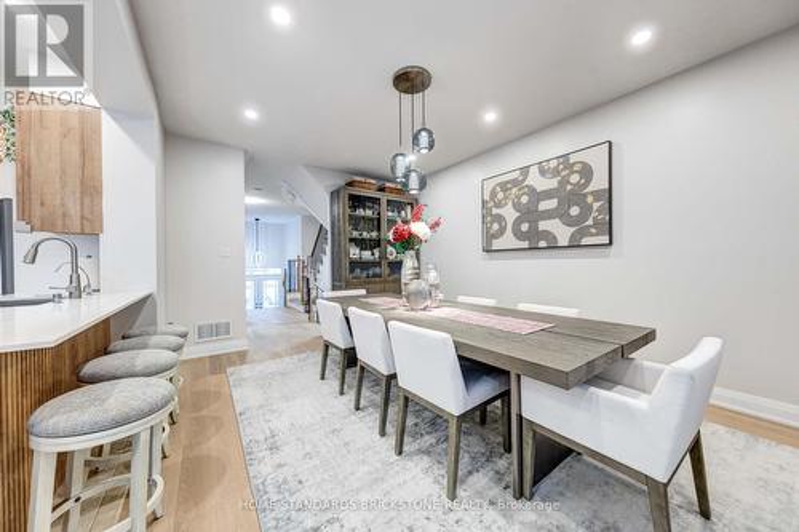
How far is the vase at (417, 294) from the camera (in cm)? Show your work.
Edge pixels: (417, 279), (417, 310)
True size ≈ 24.4 cm
Apparent size = 310 - 279 = 31 px
Focal length ≈ 290 px
Depth = focal length · true size / apparent size = 290 · 24.4 / 31 = 228.3 cm
